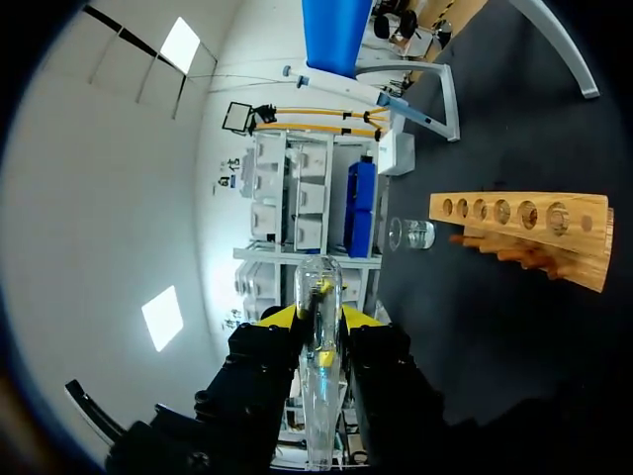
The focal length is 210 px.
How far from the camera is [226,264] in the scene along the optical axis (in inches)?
98.04

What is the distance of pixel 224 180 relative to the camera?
90.94 inches

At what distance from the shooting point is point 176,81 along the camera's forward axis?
1.41 meters

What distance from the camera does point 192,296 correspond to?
7.705 feet

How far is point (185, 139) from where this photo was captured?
192.8 cm

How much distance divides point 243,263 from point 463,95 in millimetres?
2258

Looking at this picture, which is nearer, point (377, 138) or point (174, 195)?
point (377, 138)

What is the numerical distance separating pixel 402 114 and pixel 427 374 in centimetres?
48.0

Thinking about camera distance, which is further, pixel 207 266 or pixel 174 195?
pixel 207 266

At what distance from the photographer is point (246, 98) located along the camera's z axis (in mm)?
2129

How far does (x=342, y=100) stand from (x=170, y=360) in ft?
12.37

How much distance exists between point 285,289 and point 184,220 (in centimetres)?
151.6

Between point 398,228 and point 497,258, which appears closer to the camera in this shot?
point 497,258

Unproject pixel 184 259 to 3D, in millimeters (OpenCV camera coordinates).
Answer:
(-1708, 356, 2199)

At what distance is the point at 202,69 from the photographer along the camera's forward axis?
5.841 feet

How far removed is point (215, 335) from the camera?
2.71m

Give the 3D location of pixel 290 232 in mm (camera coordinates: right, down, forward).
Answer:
(-337, 7, 2293)

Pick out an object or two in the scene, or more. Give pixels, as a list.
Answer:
- rack (524, 233)
- glass beaker (411, 235)
- tube (321, 375)
